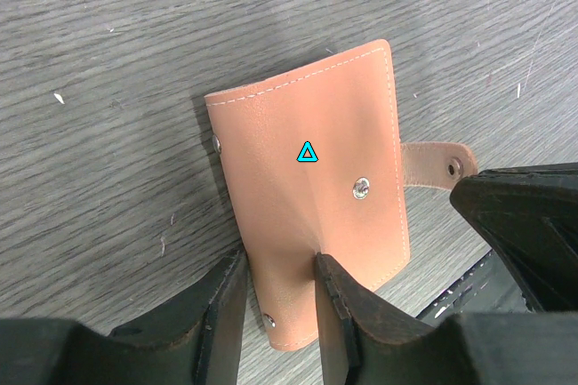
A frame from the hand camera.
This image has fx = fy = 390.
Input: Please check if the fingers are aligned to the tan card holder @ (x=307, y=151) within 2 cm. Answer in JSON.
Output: {"result": false}
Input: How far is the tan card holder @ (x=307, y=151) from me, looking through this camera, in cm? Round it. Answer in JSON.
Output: {"result_cm": 13}
